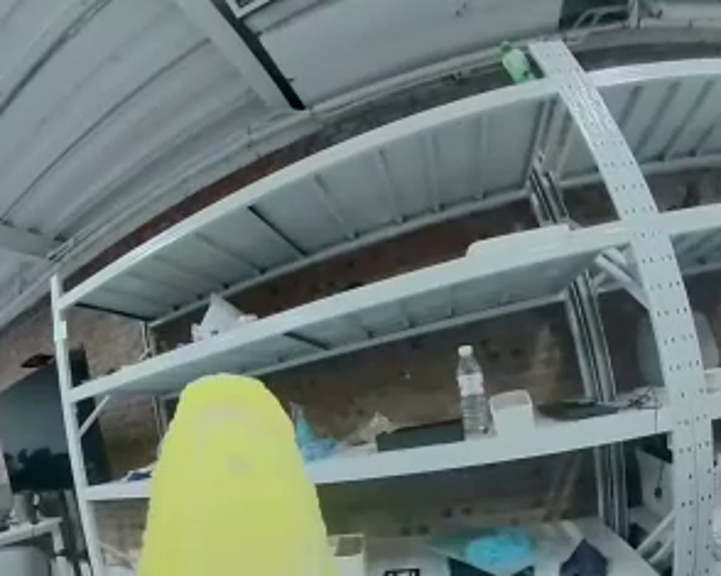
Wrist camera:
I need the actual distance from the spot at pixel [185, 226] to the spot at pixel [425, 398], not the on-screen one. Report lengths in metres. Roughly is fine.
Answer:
About 1.0 m
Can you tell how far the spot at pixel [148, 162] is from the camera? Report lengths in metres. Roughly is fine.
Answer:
About 2.0 m
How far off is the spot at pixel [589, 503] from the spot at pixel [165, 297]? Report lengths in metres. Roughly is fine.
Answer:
About 1.9 m
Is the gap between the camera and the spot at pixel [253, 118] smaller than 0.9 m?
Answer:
No
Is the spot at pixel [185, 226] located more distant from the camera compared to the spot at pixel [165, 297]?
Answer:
No
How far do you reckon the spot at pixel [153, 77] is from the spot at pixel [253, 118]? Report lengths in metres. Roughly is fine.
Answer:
About 0.6 m
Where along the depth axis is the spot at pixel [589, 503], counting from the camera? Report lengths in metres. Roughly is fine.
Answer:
About 1.2 m
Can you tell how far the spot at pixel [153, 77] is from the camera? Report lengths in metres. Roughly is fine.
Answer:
About 1.6 m
